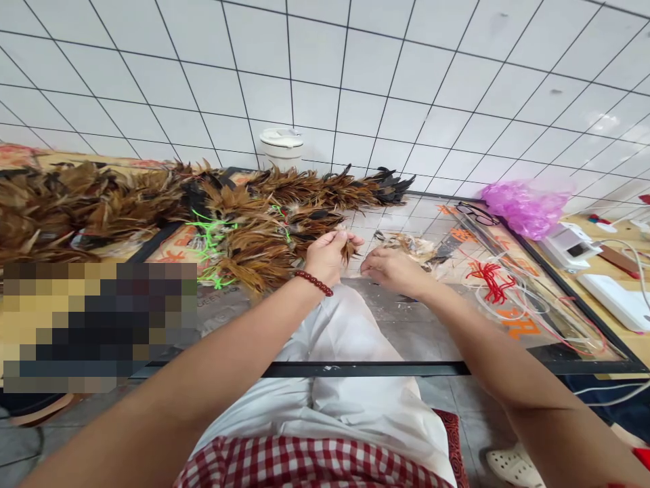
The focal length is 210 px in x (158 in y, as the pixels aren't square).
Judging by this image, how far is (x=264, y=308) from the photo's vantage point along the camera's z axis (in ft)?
0.838

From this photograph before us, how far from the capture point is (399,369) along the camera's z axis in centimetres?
26.0

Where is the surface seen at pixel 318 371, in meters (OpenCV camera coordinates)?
(-0.006, 0.202, 0.257)

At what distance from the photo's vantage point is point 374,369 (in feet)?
0.854

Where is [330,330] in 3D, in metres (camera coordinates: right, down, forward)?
(0.012, 0.215, 0.404)

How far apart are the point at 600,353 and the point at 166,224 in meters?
0.795

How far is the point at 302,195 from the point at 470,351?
474 millimetres

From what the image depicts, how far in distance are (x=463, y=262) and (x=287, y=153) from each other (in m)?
0.489

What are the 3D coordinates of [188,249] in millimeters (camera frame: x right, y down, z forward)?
(-227, 12, 403)

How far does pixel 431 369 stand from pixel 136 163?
0.869m

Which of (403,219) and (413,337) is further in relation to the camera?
(413,337)

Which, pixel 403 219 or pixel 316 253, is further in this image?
pixel 403 219

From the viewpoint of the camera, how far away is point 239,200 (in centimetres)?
36.8

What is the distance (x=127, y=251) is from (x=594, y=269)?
1034mm

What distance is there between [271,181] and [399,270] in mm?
373

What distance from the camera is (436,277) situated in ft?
1.213

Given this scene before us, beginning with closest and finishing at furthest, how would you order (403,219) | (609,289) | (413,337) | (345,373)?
(345,373) → (609,289) → (403,219) → (413,337)

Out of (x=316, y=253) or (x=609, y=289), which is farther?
(x=609, y=289)

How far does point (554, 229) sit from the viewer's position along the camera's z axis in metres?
0.460

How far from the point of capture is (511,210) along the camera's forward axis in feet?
1.684

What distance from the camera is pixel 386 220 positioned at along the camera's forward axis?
794 millimetres

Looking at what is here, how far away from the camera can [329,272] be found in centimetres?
30.4

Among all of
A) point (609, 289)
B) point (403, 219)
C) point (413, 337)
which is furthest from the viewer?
point (413, 337)
